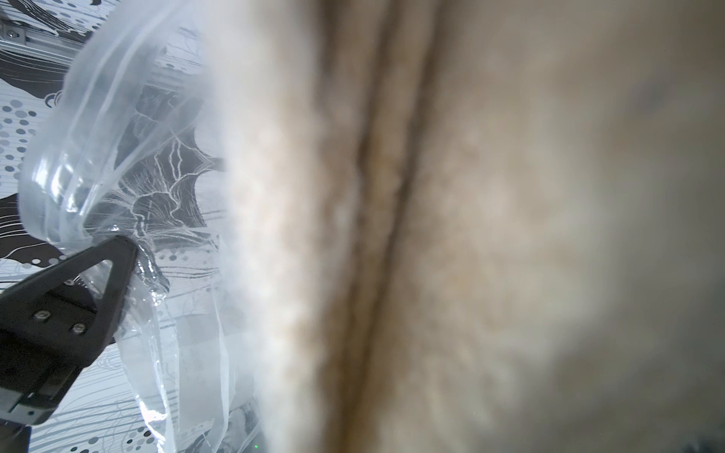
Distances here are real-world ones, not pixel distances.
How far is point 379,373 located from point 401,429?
0.042 feet

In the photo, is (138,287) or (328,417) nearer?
(328,417)

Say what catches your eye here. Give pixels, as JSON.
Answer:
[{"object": "blurred scarf", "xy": [471, 234]}]

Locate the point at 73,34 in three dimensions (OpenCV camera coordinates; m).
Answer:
(-0.552, -0.347, 0.487)

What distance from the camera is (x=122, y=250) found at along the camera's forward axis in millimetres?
186

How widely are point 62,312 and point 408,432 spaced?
0.25 m

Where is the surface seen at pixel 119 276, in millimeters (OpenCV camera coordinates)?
(-178, 34, 187)

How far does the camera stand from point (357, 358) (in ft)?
0.25

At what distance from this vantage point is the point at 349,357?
0.07 meters

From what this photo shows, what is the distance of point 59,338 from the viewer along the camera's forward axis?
0.575 ft

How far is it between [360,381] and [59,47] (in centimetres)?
83.4

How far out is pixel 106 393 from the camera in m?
0.62

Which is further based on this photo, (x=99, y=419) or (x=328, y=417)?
(x=99, y=419)

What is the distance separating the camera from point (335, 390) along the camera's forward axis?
7.0cm

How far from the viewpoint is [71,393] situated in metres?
0.58

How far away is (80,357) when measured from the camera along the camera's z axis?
0.593 ft

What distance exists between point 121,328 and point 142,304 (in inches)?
1.00
